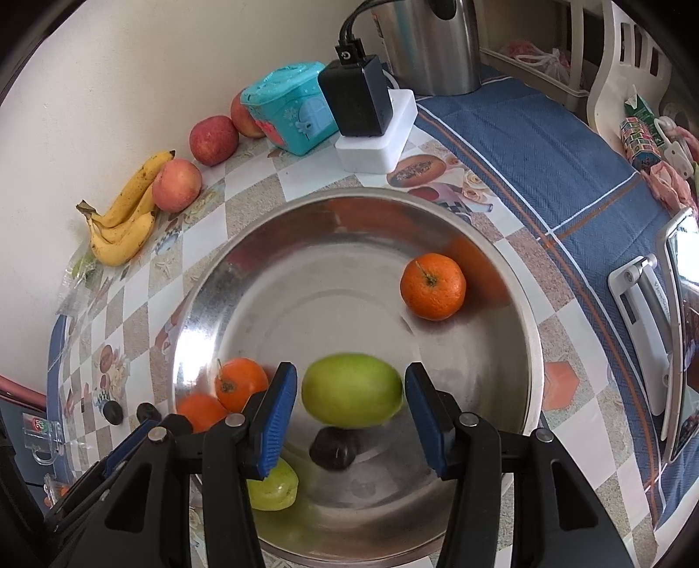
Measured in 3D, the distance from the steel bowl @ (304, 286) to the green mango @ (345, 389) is 10 centimetres.
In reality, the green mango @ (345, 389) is 5 centimetres wide.
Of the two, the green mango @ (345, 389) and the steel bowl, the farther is the steel bowl.
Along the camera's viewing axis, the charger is 14 centimetres out.
